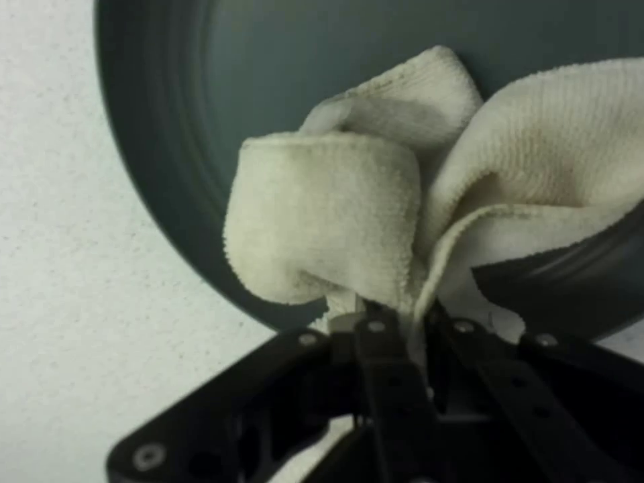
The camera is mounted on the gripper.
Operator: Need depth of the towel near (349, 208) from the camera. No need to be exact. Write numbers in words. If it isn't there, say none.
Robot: One hundred forty-eight millimetres
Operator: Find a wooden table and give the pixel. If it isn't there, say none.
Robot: none
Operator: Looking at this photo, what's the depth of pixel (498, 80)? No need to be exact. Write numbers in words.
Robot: One hundred ninety-nine millimetres
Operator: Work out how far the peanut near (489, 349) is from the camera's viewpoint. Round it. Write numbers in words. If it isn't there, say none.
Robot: none
